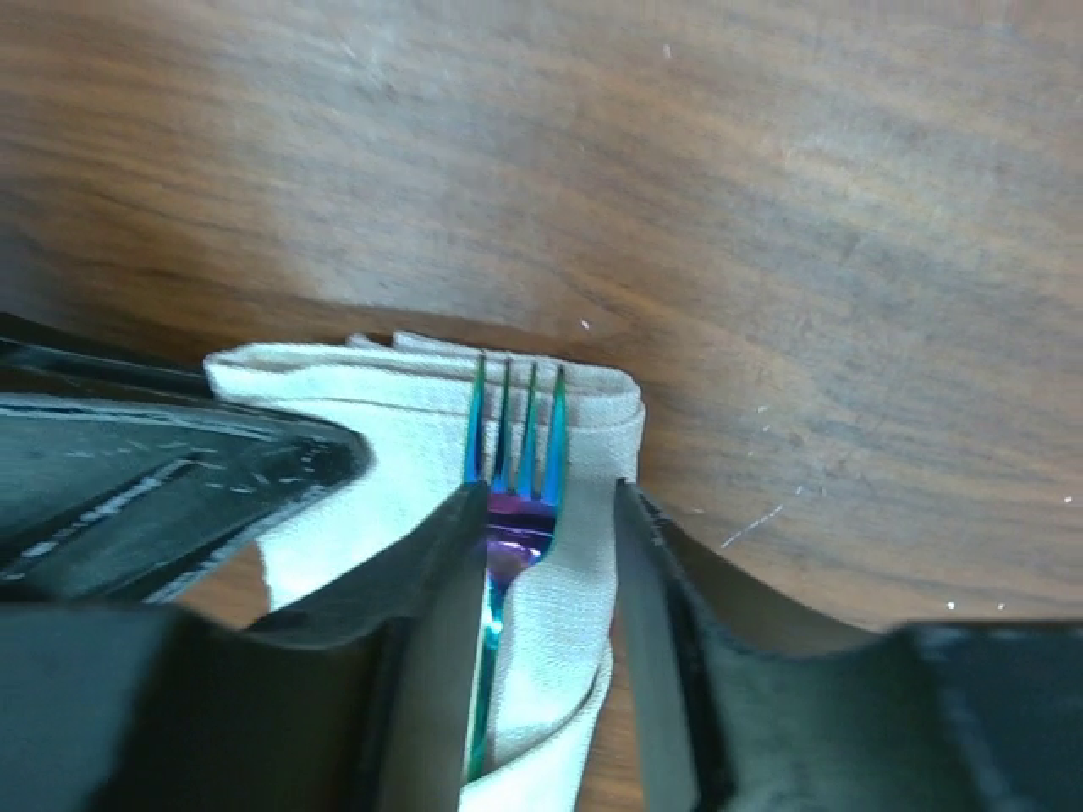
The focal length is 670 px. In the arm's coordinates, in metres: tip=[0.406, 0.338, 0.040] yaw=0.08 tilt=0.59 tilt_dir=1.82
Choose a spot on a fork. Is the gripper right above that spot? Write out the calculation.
Fork: pixel (520, 528)
Spot straight below the gripper: (549, 493)
Error right in the picture ≈ -0.007 m
Error up in the picture ≈ -0.008 m
Picture right, in the arm's axes = (cos(yaw), sin(yaw)) = (cos(0.08), sin(0.08)) = (0.997, 0.080)
Picture up, in the arm's axes = (-sin(yaw), cos(yaw)) = (-0.080, 0.997)
Move = error right × picture right + error up × picture up = -0.007 × (0.997, 0.080) + (-0.008) × (-0.080, 0.997) = (-0.006, -0.009) m
New position = tip + move = (0.406, 0.338) + (-0.006, -0.009) = (0.400, 0.329) m
Length of the move = √((-0.006)² + (-0.009)²) = 0.011 m
Lined up (within 0.02 m)? 0.011 < 0.02, so yes
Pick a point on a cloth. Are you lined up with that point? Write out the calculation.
Cloth: pixel (400, 393)
Spot straight below the gripper: (549, 493)
Error right in the picture ≈ -0.033 m
Error up in the picture ≈ 0.023 m
Picture right, in the arm's axes = (cos(yaw), sin(yaw)) = (cos(0.08), sin(0.08)) = (0.997, 0.080)
Picture up, in the arm's axes = (-sin(yaw), cos(yaw)) = (-0.080, 0.997)
Move = error right × picture right + error up × picture up = -0.033 × (0.997, 0.080) + 0.023 × (-0.080, 0.997) = (-0.035, 0.020) m
New position = tip + move = (0.406, 0.338) + (-0.035, 0.020) = (0.371, 0.358) m
Length of the move = √((-0.035)² + 0.020²) = 0.040 m
Lined up (within 0.02 m)? 0.040 ≥ 0.02, so no
